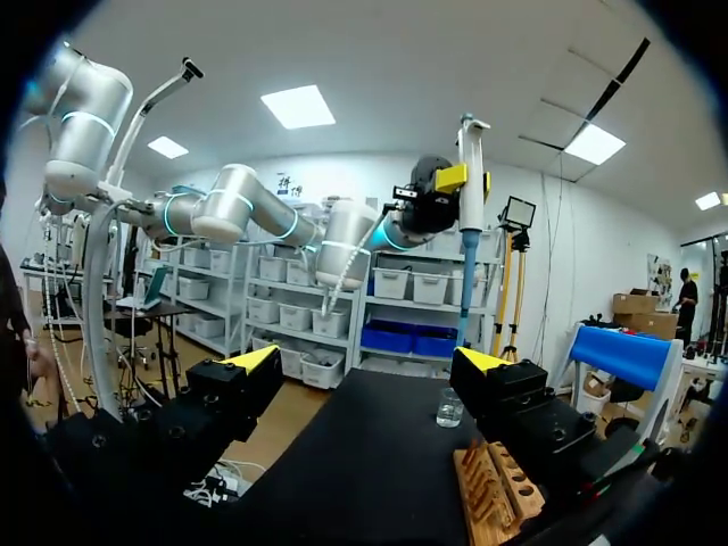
Measured from the camera, the pipette located at (466, 217) is 0.22 metres away.
The depth at point (337, 193) is 2.68 metres.
Of point (221, 160) and point (476, 431), the lower depth value goes to point (476, 431).
A straight line from point (199, 355) to point (337, 193) would be 2.47 metres long.
The image puts point (297, 163) at a depth of 2.85 metres.
Point (515, 183) is at a depth of 2.34 metres.
Looking through the camera, point (468, 81) is about 1.32 metres away.
Measured in 3D, the distance from point (515, 183) to the pipette located at (466, 217) is 2.83 metres.
